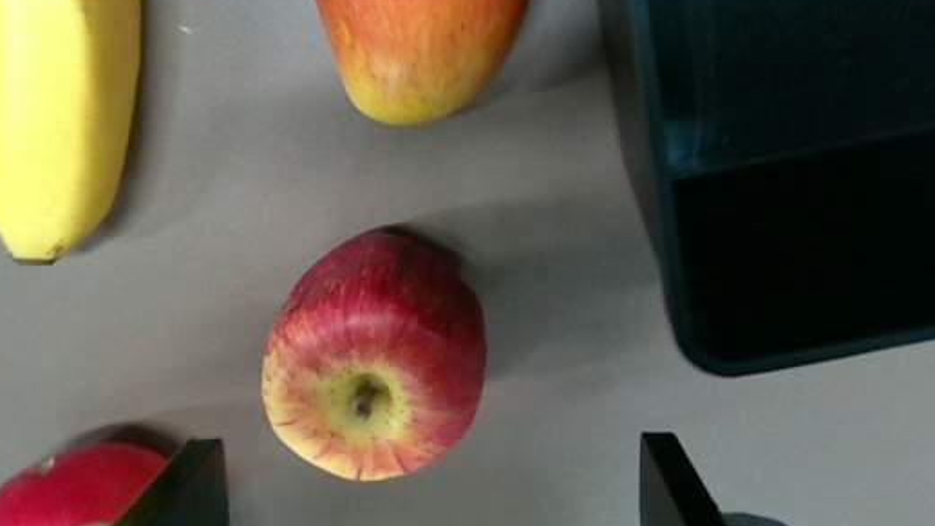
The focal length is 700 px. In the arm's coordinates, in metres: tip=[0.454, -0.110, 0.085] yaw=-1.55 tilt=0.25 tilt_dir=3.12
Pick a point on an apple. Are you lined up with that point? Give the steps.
Apple: pixel (375, 356)
Going straight down, the gripper lands at: (445, 371)
Gap right in the image ≈ -0.019 m
Gap up in the image ≈ 0.005 m
Image right, in the arm's axes = (cos(yaw), sin(yaw)) = (cos(-1.55), sin(-1.55)) = (0.021, -1.000)
Image up, in the arm's axes = (-sin(yaw), cos(yaw)) = (1.000, 0.021)
Move = gap right × image right + gap up × image up = -0.019 × (0.021, -1.000) + 0.005 × (1.000, 0.021) = (0.005, 0.019) m
Goal = tip + move = (0.454, -0.110) + (0.005, 0.019) = (0.459, -0.091) m
Distance to move = √(0.005² + 0.019²) = 0.01965 m
Lined up (within 0.02 m)? 0.01965 < 0.02, so yes
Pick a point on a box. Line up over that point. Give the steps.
Box: pixel (838, 15)
Going straight down, the gripper lands at: (445, 371)
Gap right in the image ≈ 0.125 m
Gap up in the image ≈ 0.089 m
Image right, in the arm's axes = (cos(yaw), sin(yaw)) = (cos(-1.55), sin(-1.55)) = (0.021, -1.000)
Image up, in the arm's axes = (-sin(yaw), cos(yaw)) = (1.000, 0.021)
Move = gap right × image right + gap up × image up = 0.125 × (0.021, -1.000) + 0.089 × (1.000, 0.021) = (0.092, -0.123) m
Goal = tip + move = (0.454, -0.110) + (0.092, -0.123) = (0.546, -0.233) m
Distance to move = √(0.092² + (-0.123)²) = 0.154 m
Lined up before moving (within 0.02 m)? 0.154 ≥ 0.02, so no
